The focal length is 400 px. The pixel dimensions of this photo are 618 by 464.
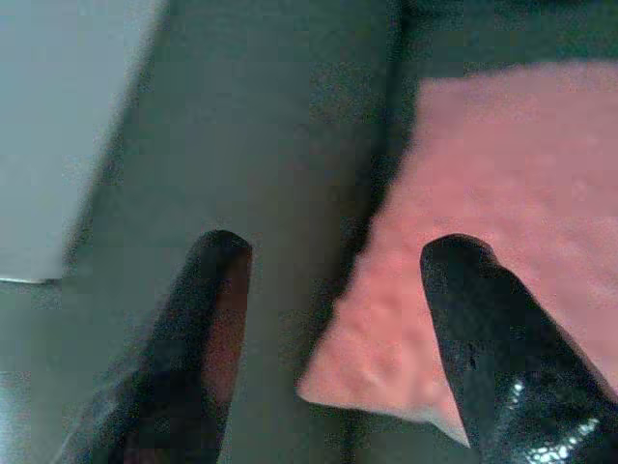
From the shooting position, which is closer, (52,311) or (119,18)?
(52,311)

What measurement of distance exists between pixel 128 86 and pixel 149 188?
71mm

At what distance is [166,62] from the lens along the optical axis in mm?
234

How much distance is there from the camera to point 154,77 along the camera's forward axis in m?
0.231

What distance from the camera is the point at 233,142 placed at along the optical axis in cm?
22.1

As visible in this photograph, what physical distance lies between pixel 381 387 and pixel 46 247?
185 millimetres

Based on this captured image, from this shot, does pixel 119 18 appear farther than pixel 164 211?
Yes

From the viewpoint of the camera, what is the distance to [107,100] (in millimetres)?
234

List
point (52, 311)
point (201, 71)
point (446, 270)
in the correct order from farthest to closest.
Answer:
point (201, 71)
point (52, 311)
point (446, 270)

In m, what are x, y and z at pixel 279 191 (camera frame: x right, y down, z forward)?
(-0.018, -0.023, 0.226)

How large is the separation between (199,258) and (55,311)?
0.501 ft

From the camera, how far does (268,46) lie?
0.243 meters

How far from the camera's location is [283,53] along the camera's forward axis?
9.66 inches

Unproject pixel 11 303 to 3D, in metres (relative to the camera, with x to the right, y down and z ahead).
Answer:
(-0.152, 0.036, 0.198)

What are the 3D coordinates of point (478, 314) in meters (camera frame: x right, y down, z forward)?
(0.030, 0.015, 0.070)

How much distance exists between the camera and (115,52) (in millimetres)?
238

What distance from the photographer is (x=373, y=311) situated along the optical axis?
0.657 feet

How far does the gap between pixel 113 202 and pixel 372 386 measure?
162 millimetres

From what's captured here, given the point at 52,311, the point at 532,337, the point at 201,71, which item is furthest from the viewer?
the point at 201,71

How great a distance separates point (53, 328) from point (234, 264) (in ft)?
0.516

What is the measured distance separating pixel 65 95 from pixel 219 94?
0.083 metres

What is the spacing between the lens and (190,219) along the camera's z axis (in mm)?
204

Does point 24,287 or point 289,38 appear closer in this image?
point 24,287
